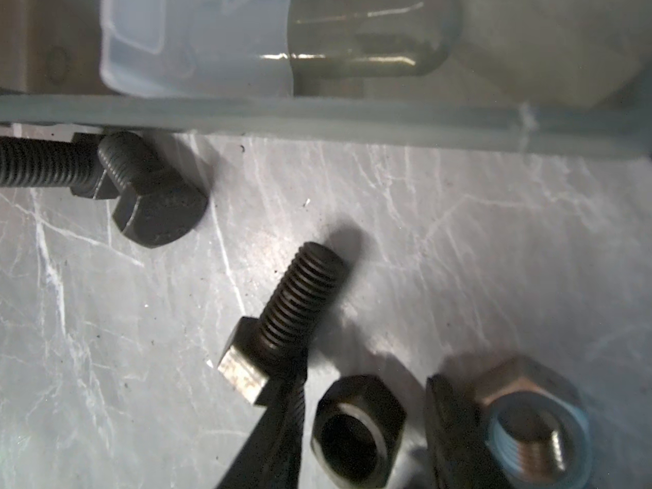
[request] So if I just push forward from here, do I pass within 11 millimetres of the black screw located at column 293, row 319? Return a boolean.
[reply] false
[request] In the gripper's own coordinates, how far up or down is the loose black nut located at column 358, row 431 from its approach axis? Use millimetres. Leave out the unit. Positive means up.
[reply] -14
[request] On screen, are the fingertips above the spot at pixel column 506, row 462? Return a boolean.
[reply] true
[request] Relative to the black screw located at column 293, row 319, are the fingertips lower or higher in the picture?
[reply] lower
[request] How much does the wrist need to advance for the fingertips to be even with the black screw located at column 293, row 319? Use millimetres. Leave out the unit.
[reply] 11
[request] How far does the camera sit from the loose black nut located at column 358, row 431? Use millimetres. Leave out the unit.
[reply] 100
